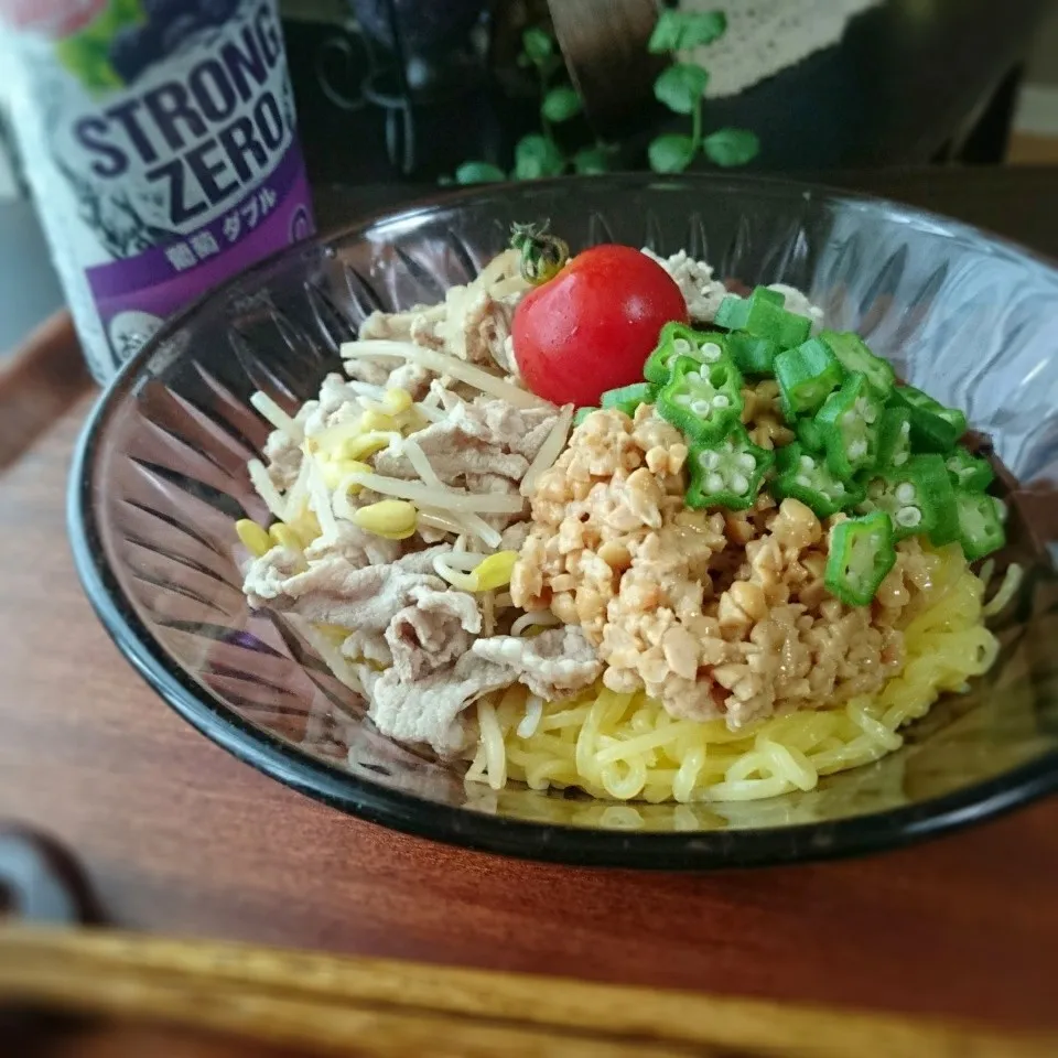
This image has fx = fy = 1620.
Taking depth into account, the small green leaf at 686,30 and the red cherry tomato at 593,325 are 14.9 cm apart.
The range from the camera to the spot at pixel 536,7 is 46.5 cm.
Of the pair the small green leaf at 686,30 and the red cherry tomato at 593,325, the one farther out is the small green leaf.
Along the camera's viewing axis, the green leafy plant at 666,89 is 46.1 cm out.
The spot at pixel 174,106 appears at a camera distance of 36.0 cm.
